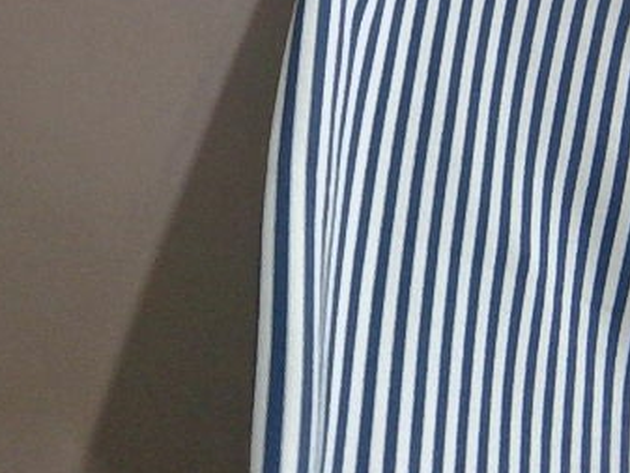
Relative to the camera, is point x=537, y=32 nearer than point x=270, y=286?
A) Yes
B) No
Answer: B)
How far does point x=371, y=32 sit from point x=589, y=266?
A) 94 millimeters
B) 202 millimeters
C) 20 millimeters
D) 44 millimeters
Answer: A)
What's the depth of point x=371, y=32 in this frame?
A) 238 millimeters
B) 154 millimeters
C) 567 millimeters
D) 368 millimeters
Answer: A)
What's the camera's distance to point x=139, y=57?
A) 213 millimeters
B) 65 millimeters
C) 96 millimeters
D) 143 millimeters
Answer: A)
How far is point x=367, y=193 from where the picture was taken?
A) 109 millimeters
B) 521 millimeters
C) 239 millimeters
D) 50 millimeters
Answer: C)
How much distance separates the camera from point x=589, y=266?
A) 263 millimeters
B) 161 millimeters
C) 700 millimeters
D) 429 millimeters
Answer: A)
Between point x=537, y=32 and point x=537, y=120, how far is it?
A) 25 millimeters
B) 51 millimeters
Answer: A)
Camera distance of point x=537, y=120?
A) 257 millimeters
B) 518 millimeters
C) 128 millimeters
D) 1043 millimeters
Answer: A)
